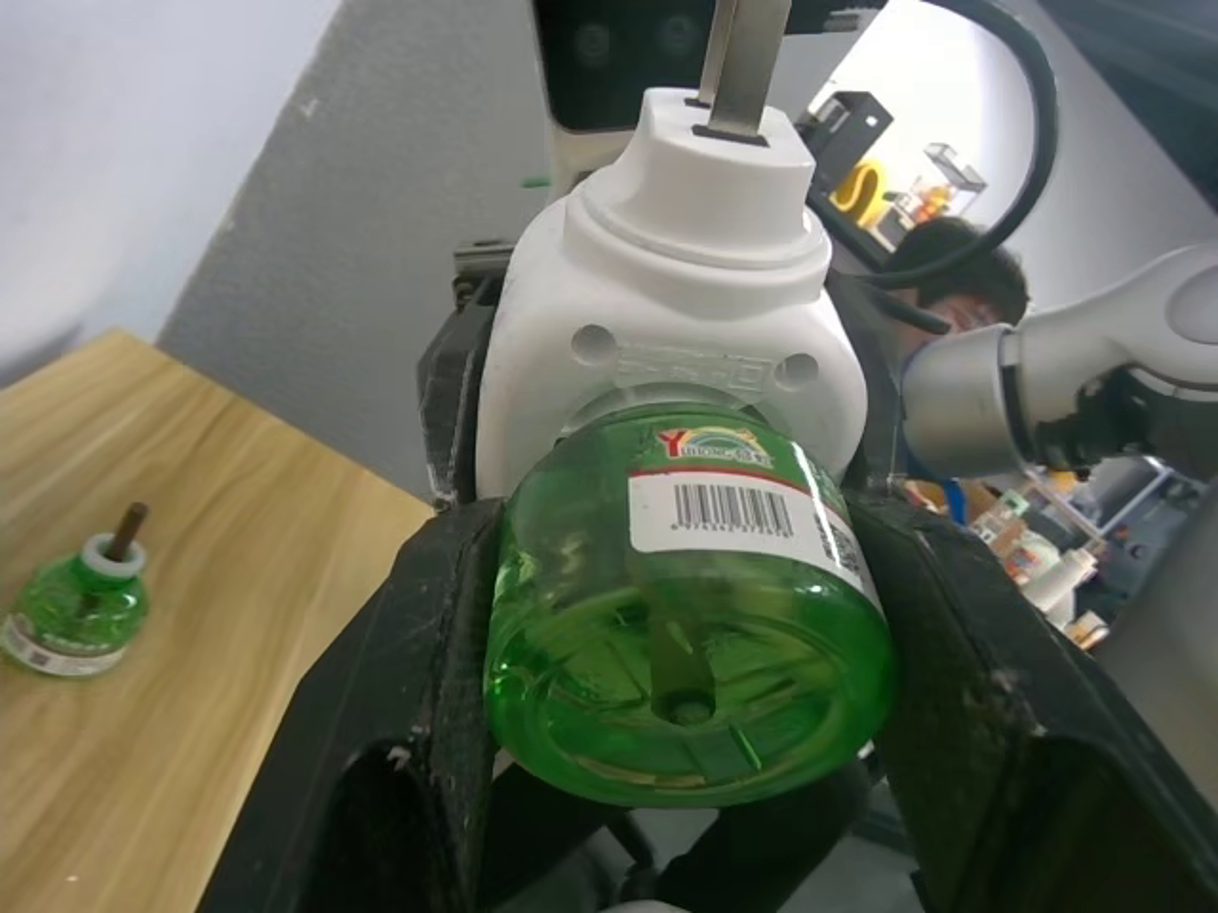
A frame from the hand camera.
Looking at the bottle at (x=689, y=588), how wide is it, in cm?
~3.8 centimetres
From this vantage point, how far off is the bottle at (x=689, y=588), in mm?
~68 millimetres
